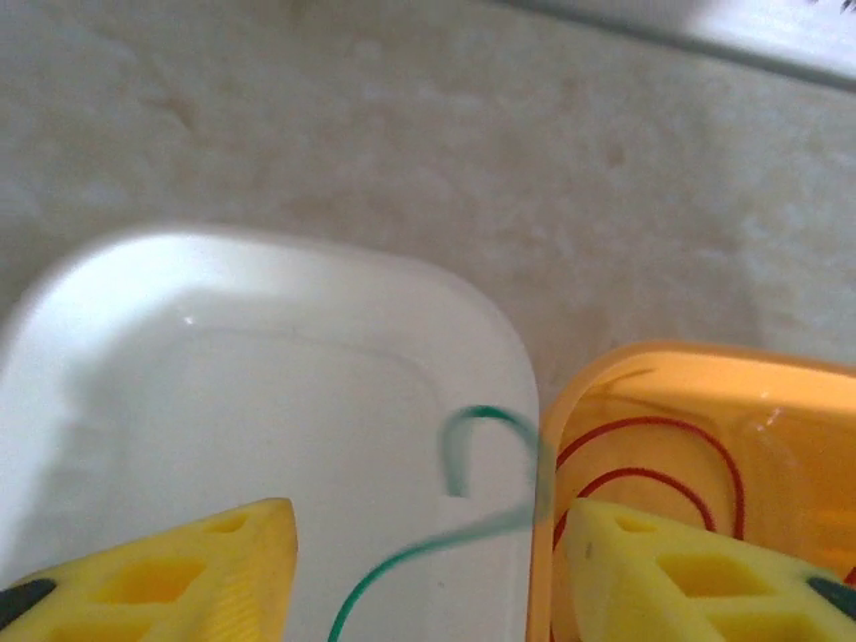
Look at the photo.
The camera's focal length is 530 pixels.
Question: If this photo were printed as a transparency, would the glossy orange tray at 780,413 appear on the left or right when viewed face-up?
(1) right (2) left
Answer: 1

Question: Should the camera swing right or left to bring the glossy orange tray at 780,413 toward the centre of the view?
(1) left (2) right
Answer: 2

